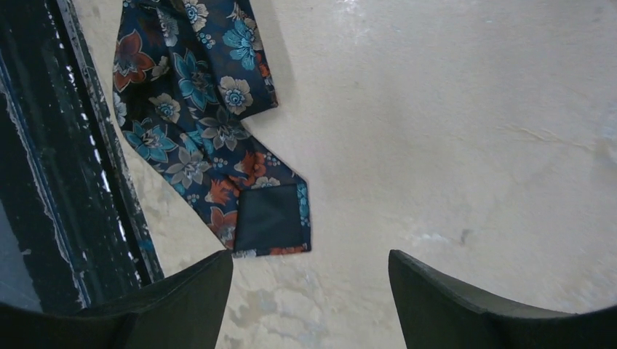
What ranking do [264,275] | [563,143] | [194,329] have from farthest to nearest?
[264,275], [563,143], [194,329]

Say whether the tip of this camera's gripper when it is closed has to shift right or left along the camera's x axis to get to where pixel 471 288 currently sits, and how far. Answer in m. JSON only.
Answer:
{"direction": "right", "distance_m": 0.049}

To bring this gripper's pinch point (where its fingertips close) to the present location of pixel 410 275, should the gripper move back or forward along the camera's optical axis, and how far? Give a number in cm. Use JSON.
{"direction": "back", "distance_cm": 3.4}

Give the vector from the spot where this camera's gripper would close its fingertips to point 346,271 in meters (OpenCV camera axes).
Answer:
(0.028, 0.038, 0.106)

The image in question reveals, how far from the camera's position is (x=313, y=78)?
230mm

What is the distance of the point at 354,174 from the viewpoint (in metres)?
0.24

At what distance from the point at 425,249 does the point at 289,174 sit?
0.383 ft

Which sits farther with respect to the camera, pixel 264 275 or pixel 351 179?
pixel 264 275

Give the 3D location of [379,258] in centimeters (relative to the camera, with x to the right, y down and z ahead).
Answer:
(5.1, 6.2, 24.5)

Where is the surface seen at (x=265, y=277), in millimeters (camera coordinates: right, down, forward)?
(-41, 83, 265)

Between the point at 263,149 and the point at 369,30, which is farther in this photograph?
the point at 263,149

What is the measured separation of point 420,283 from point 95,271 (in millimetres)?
305

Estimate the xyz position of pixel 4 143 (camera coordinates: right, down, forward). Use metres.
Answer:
(-0.275, -0.031, 0.277)

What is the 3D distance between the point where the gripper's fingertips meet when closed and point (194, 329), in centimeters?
6.0

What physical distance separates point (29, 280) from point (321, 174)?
0.990 feet

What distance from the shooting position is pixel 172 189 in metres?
0.27

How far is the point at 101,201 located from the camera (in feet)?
0.91

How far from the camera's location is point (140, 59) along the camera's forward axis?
7.92 inches

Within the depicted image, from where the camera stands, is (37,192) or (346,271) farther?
(37,192)

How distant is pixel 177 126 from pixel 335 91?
12.6 cm

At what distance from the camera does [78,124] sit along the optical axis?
0.874 feet

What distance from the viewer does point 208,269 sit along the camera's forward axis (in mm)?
112

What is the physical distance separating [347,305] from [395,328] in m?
0.04

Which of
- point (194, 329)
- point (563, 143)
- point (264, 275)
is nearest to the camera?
point (194, 329)

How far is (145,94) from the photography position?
0.23 meters

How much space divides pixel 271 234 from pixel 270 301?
0.217ft

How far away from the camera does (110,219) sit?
27.8 cm
